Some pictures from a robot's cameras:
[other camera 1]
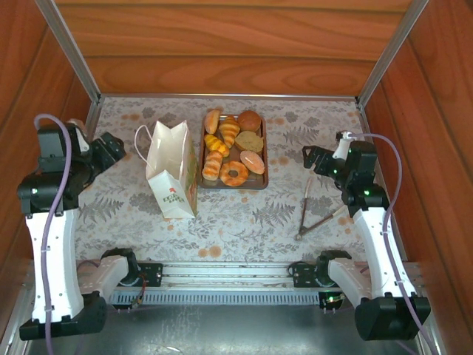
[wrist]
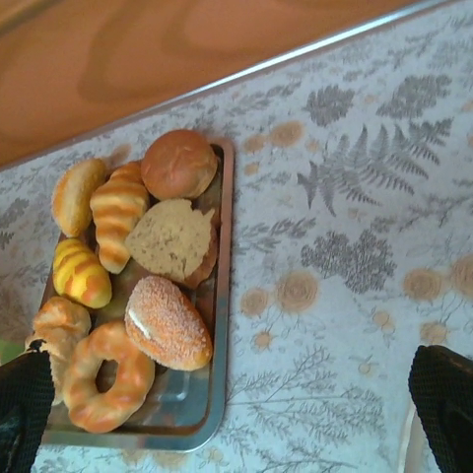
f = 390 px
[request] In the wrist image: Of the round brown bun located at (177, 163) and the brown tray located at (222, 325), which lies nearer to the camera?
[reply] The brown tray, I think.
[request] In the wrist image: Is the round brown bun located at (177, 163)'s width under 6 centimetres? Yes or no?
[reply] No
